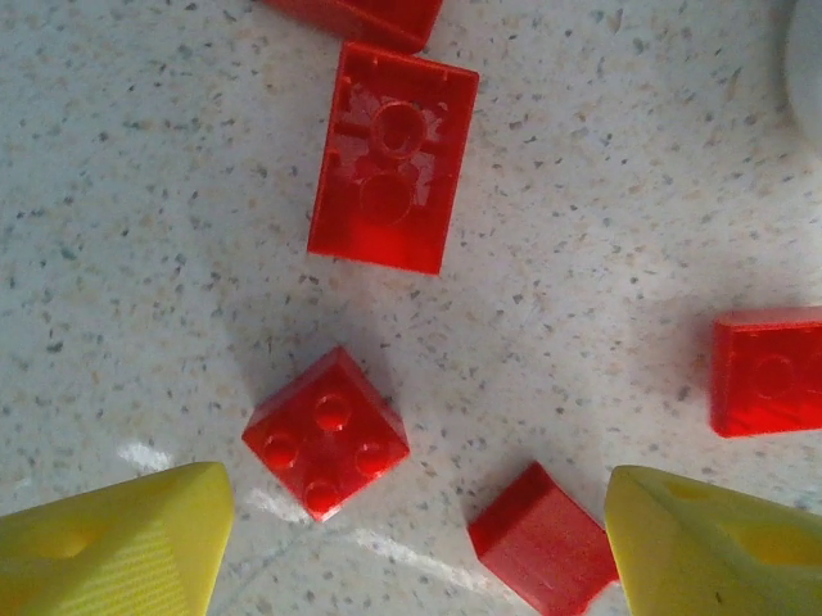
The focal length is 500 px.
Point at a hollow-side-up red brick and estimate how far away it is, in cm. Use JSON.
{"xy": [392, 157], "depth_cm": 11.5}
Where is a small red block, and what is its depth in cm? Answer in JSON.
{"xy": [542, 539], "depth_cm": 14.4}
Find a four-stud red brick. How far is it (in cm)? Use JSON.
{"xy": [325, 430], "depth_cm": 12.5}
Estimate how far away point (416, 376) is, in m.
0.147
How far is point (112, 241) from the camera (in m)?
0.132
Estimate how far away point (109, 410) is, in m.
0.139
